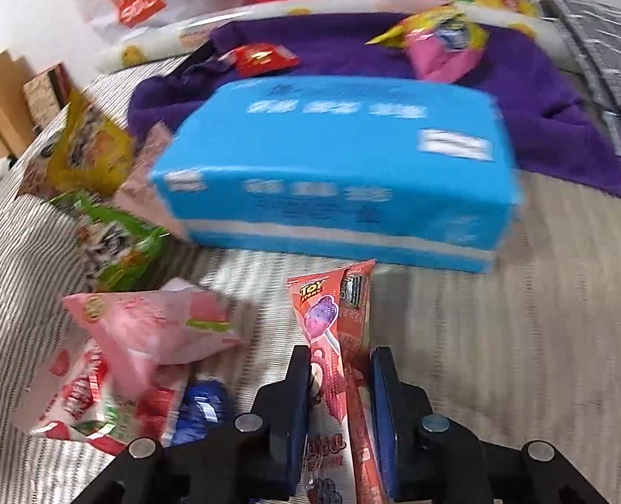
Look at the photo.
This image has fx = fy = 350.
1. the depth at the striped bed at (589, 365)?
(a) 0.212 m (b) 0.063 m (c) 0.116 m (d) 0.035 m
c
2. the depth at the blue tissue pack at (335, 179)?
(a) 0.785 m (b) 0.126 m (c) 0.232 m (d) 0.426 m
b
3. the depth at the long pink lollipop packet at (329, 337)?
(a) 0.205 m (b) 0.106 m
b
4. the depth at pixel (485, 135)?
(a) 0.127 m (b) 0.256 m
a
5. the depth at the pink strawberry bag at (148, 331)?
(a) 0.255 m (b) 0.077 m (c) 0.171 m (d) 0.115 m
d
